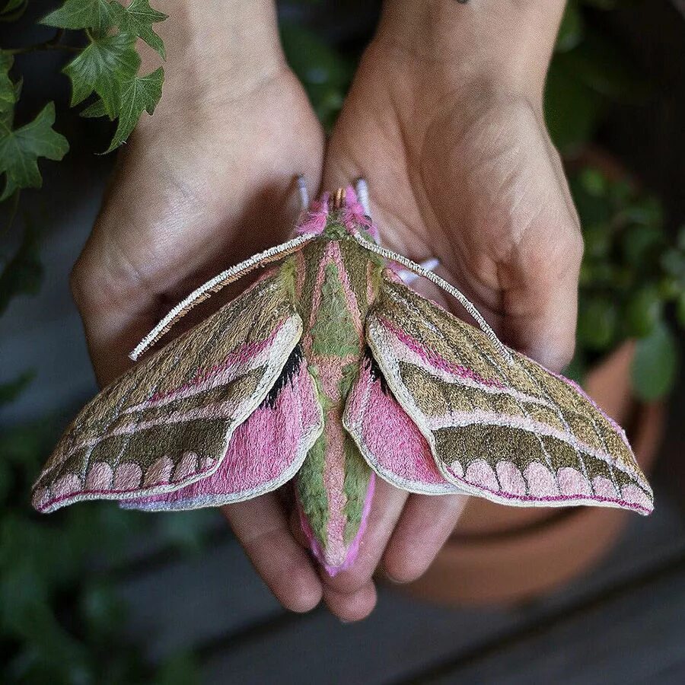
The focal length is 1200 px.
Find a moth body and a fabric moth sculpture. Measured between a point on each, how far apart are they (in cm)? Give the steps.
Moth body: pixel (333, 375), depth ≈ 42.1 cm
Fabric moth sculpture: pixel (339, 399), depth ≈ 42.1 cm
Gap in the image plane ≈ 0.9 cm
Depth gap = 42.1 − 42.1 = 0.0 cm
Straight-line distance = √(gap in the image plane² + depth gap²) = √(0.9² + 0.0²) = 0.9 cm
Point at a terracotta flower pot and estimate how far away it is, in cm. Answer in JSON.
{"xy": [542, 532], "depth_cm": 60.0}
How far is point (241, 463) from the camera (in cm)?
40.4
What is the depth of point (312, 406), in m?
0.414
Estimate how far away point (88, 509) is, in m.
0.602
